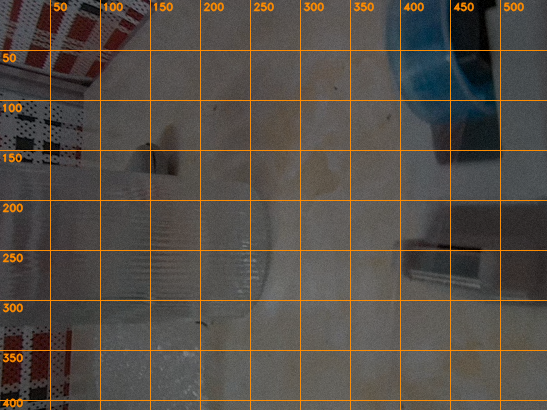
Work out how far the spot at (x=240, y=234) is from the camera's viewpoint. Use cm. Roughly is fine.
26cm
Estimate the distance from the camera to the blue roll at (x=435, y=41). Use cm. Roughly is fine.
10cm
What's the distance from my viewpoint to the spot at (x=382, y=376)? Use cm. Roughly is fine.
18cm
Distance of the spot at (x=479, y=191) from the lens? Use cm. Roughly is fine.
11cm
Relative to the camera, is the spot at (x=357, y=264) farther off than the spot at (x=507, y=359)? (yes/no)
Yes
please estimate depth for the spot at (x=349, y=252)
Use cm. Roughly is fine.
20cm
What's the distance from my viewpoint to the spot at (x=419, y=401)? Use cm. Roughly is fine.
16cm
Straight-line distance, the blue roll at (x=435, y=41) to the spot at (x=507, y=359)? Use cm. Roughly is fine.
10cm
